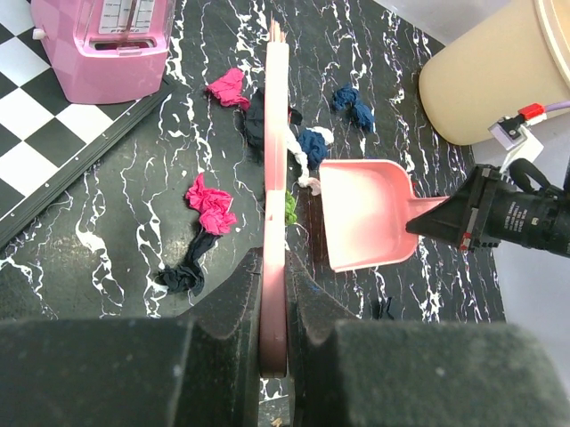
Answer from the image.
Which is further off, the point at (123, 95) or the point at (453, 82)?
The point at (453, 82).
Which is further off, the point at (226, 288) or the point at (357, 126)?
The point at (357, 126).
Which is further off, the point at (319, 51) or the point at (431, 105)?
The point at (431, 105).
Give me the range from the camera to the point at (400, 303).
0.56 m.
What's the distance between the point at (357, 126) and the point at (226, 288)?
0.55 m.
